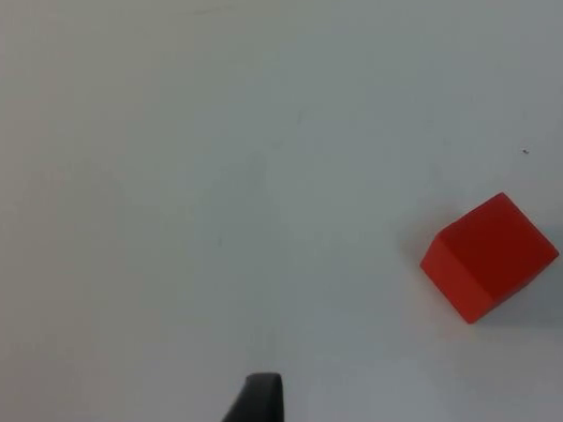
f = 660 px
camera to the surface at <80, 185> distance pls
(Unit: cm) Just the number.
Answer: 43.3
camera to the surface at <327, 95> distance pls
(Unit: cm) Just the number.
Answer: 46.9
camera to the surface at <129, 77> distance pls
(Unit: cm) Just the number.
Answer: 47.5
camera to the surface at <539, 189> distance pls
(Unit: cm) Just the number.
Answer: 43.5
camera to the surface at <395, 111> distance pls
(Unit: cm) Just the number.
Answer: 46.3
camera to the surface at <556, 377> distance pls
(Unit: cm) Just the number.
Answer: 37.6
